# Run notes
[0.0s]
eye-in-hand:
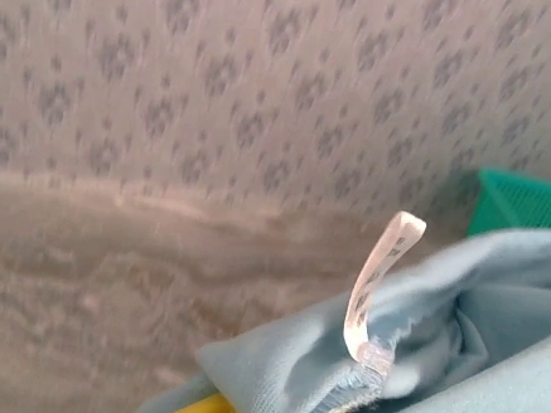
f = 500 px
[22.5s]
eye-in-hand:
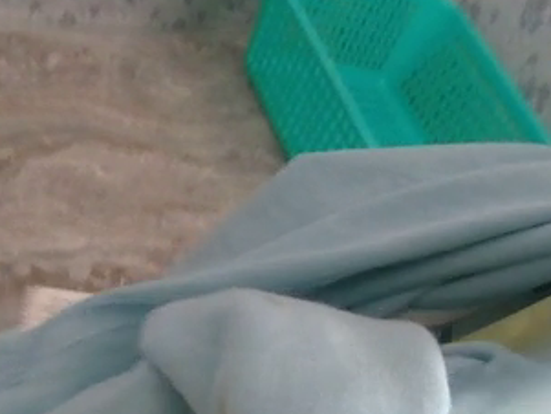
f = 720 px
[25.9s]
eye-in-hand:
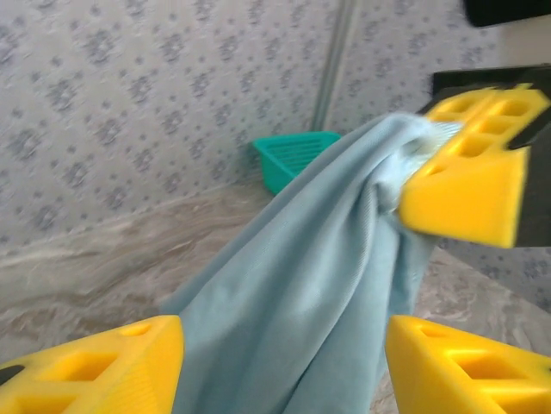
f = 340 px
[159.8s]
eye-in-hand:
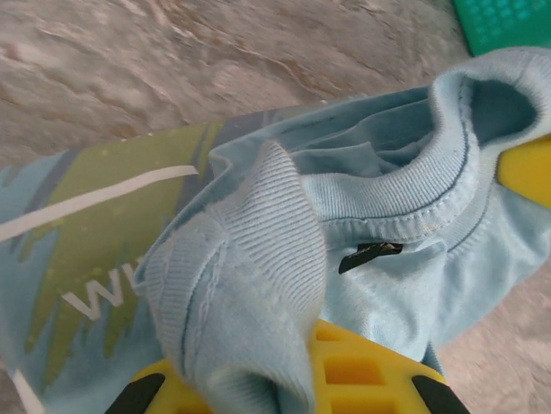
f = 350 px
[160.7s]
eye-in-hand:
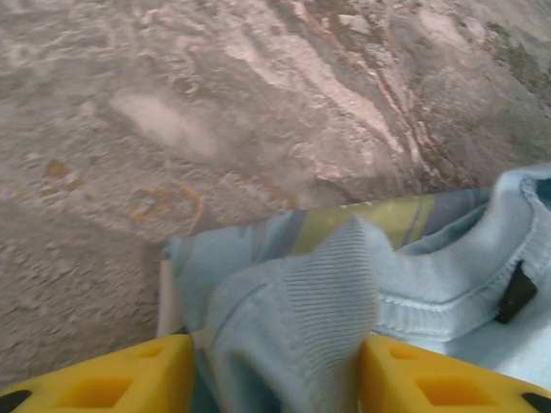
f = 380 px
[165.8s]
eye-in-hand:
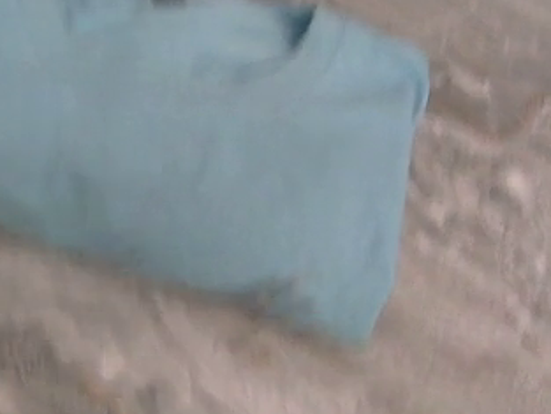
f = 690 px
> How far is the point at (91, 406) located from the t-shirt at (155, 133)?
Approx. 0.118m
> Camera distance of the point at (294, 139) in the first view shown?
Approx. 0.661m
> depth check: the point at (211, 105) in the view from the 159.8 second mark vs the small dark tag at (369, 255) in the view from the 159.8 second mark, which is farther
The point at (211, 105) in the view from the 159.8 second mark
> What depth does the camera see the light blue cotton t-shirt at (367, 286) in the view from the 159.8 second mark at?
Approx. 0.111m
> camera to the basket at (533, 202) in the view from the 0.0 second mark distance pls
Approx. 0.794m
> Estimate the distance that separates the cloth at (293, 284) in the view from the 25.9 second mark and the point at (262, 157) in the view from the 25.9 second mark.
Approx. 0.650m
